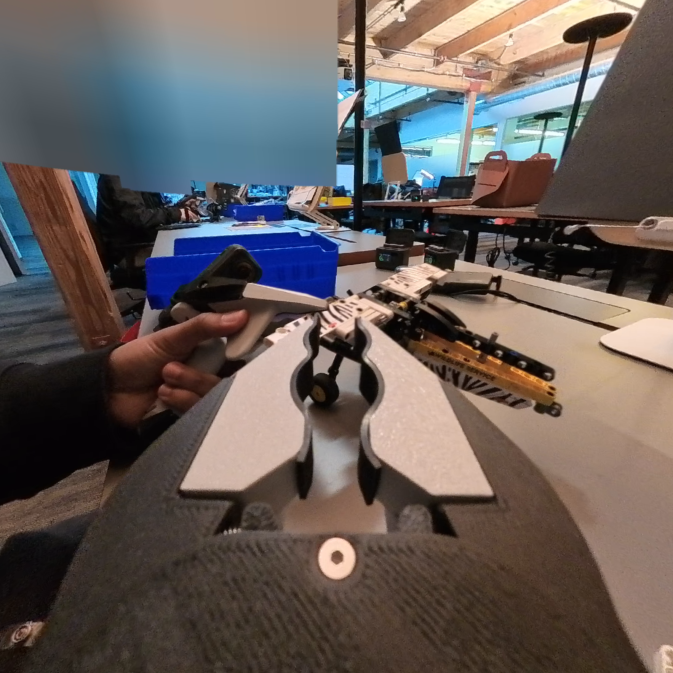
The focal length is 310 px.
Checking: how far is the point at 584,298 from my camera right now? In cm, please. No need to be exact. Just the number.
53
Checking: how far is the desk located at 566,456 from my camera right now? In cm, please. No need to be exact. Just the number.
22
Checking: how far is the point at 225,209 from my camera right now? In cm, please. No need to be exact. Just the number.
256
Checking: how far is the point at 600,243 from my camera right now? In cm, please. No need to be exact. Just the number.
167
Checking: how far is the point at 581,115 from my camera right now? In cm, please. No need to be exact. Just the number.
477
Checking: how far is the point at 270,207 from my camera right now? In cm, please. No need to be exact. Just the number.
188
